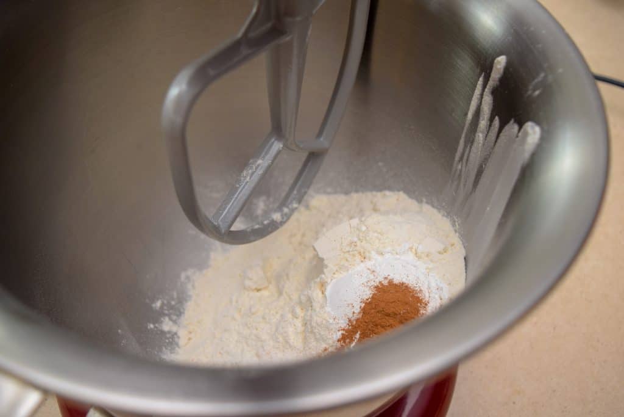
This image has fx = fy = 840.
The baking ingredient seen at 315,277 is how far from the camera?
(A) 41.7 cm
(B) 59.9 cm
A
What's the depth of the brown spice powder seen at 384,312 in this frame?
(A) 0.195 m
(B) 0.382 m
B
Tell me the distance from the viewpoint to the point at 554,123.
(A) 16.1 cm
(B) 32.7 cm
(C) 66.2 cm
B
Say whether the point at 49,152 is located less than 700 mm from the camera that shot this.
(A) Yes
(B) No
A
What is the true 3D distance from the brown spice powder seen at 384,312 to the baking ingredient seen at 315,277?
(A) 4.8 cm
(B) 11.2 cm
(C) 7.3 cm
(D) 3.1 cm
A
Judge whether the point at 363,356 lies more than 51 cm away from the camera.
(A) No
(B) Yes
A
